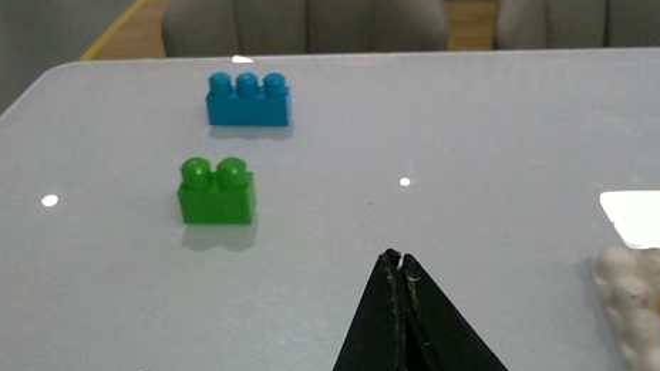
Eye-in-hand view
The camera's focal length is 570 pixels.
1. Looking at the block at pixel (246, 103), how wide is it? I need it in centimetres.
Maybe 6.2 centimetres.
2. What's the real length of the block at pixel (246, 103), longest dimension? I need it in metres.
0.096 metres, roughly.
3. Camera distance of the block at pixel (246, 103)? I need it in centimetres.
It's 65.5 centimetres away.
